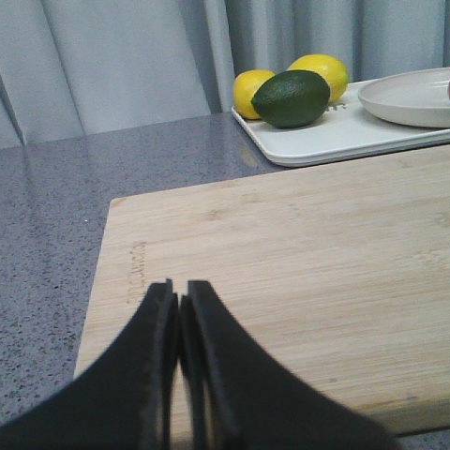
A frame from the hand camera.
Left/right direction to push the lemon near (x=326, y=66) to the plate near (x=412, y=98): right.
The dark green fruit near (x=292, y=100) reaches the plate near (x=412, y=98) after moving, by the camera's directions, 0.17 m to the right, 0.02 m up and 0.07 m forward.
